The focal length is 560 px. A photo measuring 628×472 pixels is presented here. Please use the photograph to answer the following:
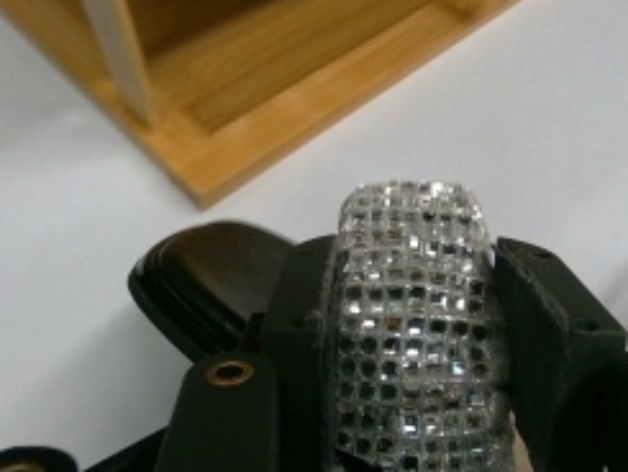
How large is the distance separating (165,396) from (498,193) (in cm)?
14.2

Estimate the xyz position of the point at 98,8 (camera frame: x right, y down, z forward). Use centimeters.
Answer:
(-6.7, -7.1, 18.3)

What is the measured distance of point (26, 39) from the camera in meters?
0.26

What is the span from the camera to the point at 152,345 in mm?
184

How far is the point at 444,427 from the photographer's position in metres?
0.09

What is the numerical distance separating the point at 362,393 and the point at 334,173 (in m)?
0.14

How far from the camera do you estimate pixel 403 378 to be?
9.1 cm

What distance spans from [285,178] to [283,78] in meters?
0.05

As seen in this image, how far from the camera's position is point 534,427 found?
7.9 cm

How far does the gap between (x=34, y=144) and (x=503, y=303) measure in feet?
0.66

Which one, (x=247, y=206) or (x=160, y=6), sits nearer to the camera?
(x=247, y=206)

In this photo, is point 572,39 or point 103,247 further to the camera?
point 572,39

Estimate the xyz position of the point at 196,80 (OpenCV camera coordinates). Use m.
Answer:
(-0.048, -0.065, 0.240)

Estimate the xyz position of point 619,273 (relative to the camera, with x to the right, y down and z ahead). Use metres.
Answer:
(0.114, 0.014, 0.197)

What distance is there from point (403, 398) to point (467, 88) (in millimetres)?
190

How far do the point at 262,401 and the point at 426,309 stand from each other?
3.9cm

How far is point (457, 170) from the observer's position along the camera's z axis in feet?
0.73

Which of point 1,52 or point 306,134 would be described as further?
point 1,52

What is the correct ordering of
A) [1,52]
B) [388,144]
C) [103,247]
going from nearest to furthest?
[103,247]
[388,144]
[1,52]

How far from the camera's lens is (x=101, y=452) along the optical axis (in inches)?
6.58

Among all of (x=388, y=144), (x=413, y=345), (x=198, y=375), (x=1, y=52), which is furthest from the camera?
(x=1, y=52)

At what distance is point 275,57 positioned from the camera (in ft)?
0.81

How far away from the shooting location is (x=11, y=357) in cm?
18.3
